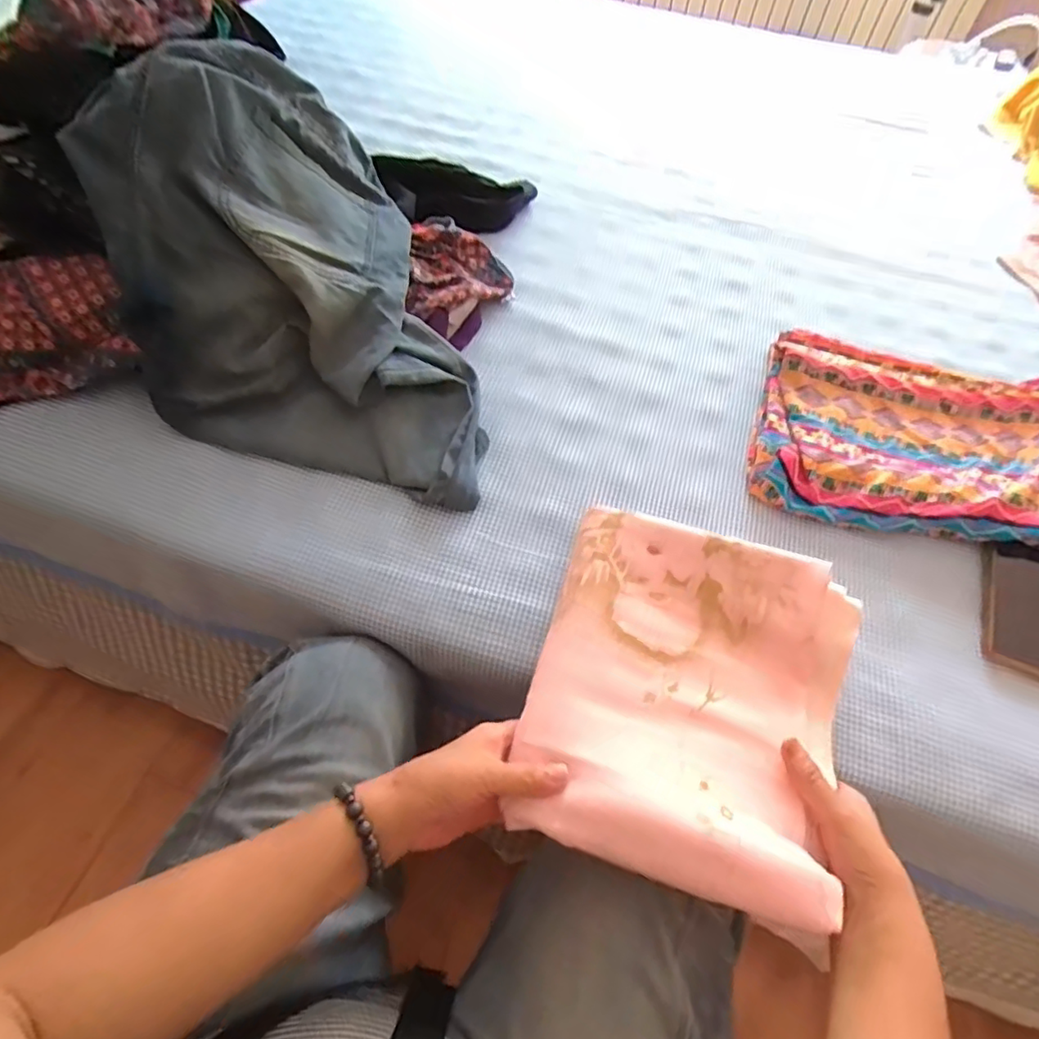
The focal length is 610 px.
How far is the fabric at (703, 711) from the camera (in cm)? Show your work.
Edges: (774, 548), (671, 888)
Physical span ~ 27.3 cm
Apparent span = sqrt((774 - 671)**2 + (888 - 548)**2) = 355 px
Distance from the camera = focal length * physical span / apparent span = 610 * 27.3 / 355 = 46.9 cm
